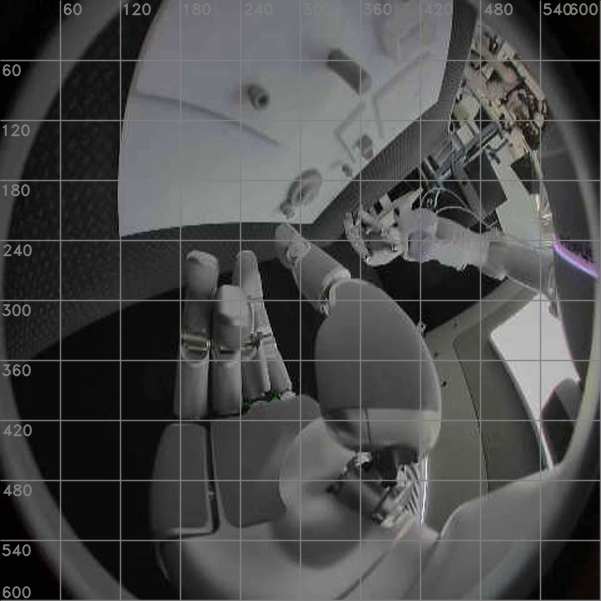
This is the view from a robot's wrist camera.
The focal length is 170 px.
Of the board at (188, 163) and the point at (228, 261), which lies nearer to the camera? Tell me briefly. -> Should be the board at (188, 163).
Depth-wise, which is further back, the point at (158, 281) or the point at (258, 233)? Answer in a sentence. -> The point at (258, 233) is the farther one.
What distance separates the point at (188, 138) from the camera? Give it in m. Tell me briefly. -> Somewhere near 0.09 m.
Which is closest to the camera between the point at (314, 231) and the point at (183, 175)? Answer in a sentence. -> The closer one is the point at (183, 175).
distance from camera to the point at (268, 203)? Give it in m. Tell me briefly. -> Roughly 0.23 m.
